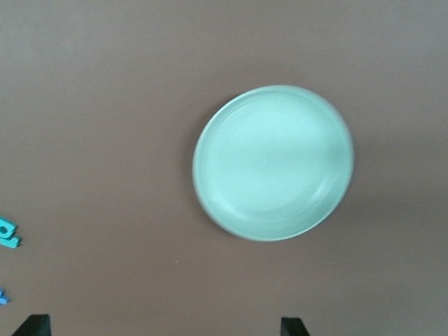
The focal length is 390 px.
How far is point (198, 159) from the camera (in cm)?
48.7
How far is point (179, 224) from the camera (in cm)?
53.5
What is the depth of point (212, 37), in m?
0.47
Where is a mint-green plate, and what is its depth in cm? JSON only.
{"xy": [274, 156], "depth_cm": 50.5}
